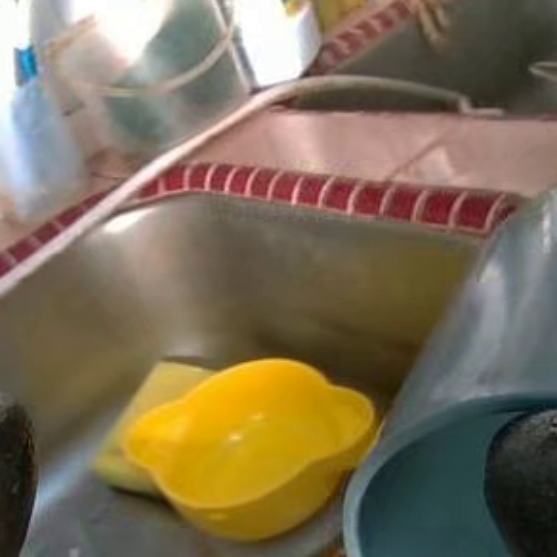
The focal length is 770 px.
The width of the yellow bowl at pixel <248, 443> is 10.6 centimetres.
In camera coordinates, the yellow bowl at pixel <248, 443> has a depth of 44.5 centimetres.
